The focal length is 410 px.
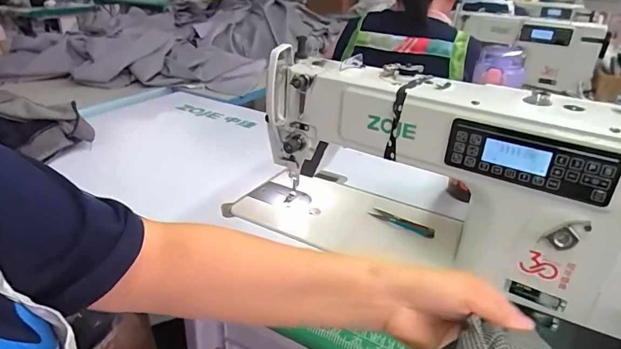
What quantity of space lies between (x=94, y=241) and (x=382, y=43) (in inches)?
33.70

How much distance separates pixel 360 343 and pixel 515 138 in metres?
0.26

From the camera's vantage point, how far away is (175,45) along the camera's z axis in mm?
1212

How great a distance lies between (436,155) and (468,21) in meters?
1.19

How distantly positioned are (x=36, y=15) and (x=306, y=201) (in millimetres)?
2502

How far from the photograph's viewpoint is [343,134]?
51.9 cm

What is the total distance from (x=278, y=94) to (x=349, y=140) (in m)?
0.12

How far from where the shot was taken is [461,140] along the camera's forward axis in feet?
1.44

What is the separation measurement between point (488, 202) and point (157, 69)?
0.96m

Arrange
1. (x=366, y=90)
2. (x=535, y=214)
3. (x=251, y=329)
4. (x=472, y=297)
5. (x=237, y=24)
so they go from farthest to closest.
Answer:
(x=237, y=24), (x=251, y=329), (x=366, y=90), (x=535, y=214), (x=472, y=297)

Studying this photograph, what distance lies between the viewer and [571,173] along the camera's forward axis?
393 millimetres

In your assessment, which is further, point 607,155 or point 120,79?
point 120,79

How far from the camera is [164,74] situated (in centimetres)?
112.9

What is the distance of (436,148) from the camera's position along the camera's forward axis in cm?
45.8

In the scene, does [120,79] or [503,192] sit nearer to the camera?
[503,192]

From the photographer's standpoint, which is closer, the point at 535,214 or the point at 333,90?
the point at 535,214

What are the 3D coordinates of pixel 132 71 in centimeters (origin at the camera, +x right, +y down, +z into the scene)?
(-48.1, -27.8, 111.9)

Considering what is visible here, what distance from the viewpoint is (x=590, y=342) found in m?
0.44

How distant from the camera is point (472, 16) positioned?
1433mm

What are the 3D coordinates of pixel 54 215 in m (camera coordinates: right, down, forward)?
(-0.166, 0.026, 0.268)

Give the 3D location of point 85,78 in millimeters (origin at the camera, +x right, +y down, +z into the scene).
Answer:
(-589, -251, 1083)

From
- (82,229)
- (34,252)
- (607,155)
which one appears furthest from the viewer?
(607,155)

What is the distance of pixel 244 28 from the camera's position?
1.47 meters
